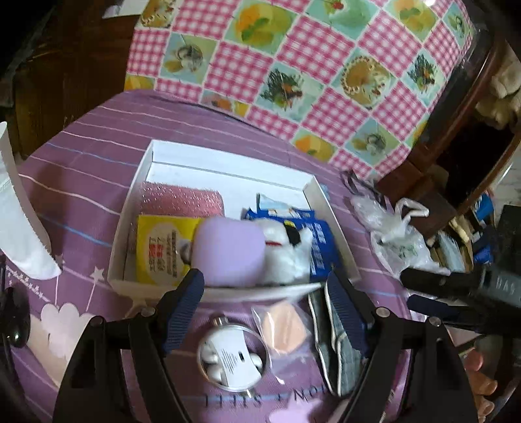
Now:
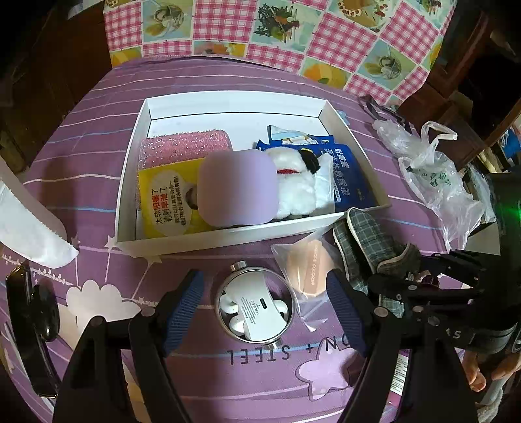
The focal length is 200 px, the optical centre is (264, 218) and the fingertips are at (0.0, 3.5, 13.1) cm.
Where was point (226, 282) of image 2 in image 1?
[208, 335]
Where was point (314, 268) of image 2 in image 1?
[286, 329]
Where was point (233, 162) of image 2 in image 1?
[229, 229]
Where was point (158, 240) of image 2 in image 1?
[148, 286]
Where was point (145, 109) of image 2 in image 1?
[150, 150]
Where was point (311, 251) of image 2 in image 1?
[285, 314]
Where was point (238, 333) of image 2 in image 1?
[216, 380]
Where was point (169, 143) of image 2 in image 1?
[169, 193]
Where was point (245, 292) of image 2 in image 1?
[225, 345]
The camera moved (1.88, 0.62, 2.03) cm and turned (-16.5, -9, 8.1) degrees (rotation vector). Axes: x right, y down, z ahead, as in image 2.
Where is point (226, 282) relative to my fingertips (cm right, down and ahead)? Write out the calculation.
Same point in image 1: (208, 335)
Lens distortion: too large to triangulate
Depth by eye ≈ 14.7 cm
Right of the camera ≈ -2.9 cm
Down from the camera ≈ 5.0 cm
From the fingertips = (right, down, depth) − fingertips = (-2.9, 5.0, 14.7) − (0.0, 3.5, 13.1) = (-2.9, 1.5, 1.6) cm
Would the fingertips close on that exact spot? no
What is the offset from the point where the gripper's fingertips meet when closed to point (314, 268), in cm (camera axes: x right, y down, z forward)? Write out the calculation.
Same point in image 1: (286, 329)
Lens distortion: too large to triangulate
Depth by eye ≈ 17.4 cm
Right of the camera ≈ 4.5 cm
Down from the camera ≈ 4.6 cm
From the fingertips = (right, down, depth) − fingertips = (4.5, 4.6, 17.4) − (0.0, 3.5, 13.1) = (4.5, 1.1, 4.3) cm
Would the fingertips close on that exact spot? no
